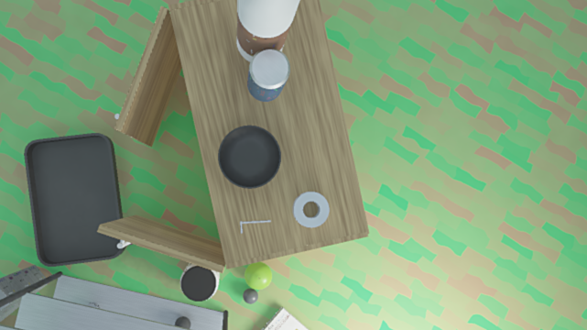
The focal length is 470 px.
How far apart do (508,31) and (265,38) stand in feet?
2.79

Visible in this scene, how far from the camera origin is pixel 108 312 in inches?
36.99

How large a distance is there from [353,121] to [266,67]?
0.52m

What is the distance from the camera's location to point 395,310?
1.23 metres

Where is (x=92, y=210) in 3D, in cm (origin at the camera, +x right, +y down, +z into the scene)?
(-50.3, 11.2, 114.1)

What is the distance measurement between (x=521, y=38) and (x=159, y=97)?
0.95 meters

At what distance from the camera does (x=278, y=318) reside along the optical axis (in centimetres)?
116.4

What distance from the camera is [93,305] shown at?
1.11 meters

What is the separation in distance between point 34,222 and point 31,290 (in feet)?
0.68

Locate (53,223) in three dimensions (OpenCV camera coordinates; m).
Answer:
(-0.597, 0.144, 1.127)

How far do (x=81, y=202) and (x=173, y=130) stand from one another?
29.0cm

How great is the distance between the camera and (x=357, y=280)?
122.2cm

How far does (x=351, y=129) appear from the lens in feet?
4.07

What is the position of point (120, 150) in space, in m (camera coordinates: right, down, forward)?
(-0.435, -0.036, 1.160)

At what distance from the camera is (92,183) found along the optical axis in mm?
1144

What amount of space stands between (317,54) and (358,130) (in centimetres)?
38.2

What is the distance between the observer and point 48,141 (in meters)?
1.12

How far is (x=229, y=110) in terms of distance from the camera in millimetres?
873
